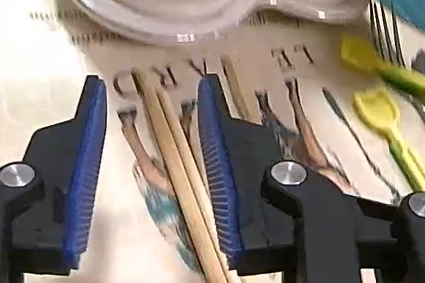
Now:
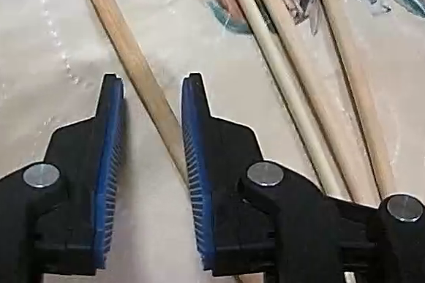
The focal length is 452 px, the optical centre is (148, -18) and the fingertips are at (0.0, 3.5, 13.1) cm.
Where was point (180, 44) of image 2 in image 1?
[143, 273]
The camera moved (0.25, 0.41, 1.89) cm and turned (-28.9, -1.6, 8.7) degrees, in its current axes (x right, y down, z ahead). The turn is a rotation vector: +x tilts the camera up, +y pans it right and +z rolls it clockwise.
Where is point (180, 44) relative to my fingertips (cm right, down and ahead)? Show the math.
In image 1: (143, 273)
Lens distortion: too large to triangulate
Depth ~ 14.0 cm
Right of the camera = (x - centre x) * depth / focal length = (180 - 148) * 14.0 / 452 = 1.0 cm
Down from the camera = (y - centre y) * depth / focal length = (44 - (-18)) * 14.0 / 452 = 1.9 cm
From the fingertips = (right, down, depth) - fingertips = (1.0, 1.9, 14.0) - (0.0, 3.5, 13.1) = (1.0, -1.6, 0.9) cm
Between the fingers? maybe
